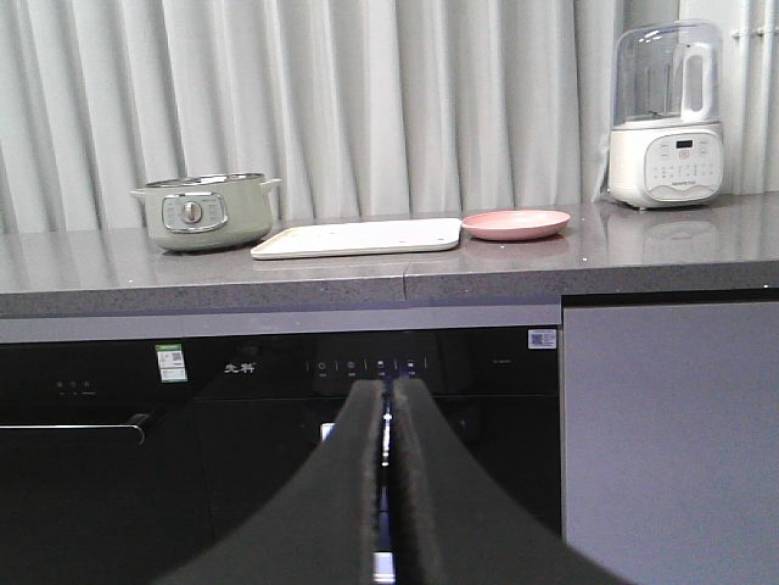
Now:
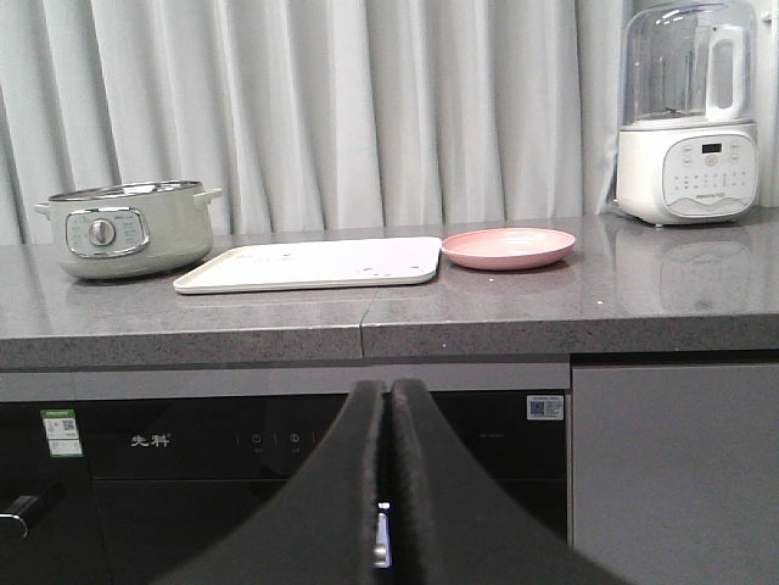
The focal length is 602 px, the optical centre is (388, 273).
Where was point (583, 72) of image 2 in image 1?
[581, 81]
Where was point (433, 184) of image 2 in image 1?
[453, 177]
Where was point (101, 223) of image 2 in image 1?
[191, 205]
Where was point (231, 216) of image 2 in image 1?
[279, 204]
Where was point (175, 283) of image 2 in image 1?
[252, 251]
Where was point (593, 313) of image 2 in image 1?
[580, 265]
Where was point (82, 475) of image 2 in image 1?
[185, 396]
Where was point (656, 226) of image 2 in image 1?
[640, 209]
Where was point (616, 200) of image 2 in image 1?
[608, 189]
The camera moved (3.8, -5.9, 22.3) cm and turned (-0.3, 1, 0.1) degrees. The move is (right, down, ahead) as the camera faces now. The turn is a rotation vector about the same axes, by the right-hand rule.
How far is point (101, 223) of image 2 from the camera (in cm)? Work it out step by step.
In image 1: (191, 205)
Lens distortion: small
With the camera's turn undone = (191, 205) rotated by (0.3, -1, -0.1) degrees = (179, 202)
Parallax in x = 179 − 101 = 78 px
Pixels from centre = 179 − 388 = -209 px
Depth = (focal length × move right − pixels from centre × move ahead) ÷ parallax = (602 × 3.8 − (-209) × 22.3) ÷ 78 = (2287.6 − (-4660.7)) ÷ 78 = 6948.3 ÷ 78 = 89.1 cm
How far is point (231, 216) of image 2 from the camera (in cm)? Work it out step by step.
In image 1: (279, 204)
Lens distortion: small
With the camera's turn undone = (279, 204) rotated by (0.3, -1, -0.1) degrees = (268, 201)
Parallax in x = 268 − 231 = 37 px
Pixels from centre = 268 − 388 = -120 px
Depth = (focal length × move right − pixels from centre × move ahead) ÷ parallax = (602 × 3.8 − (-120) × 22.3) ÷ 37 = (2287.6 − (-2676)) ÷ 37 = 4963.6 ÷ 37 = 134.2 cm
